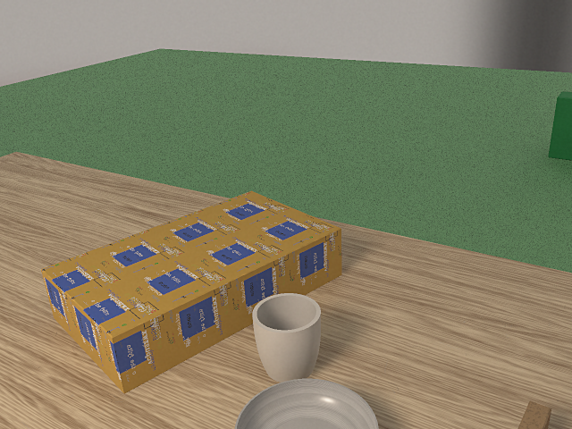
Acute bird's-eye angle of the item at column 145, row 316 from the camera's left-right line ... 42 deg
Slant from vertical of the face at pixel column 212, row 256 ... 90 deg
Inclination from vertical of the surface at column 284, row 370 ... 11 deg
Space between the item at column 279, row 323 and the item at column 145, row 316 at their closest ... 0.03 m
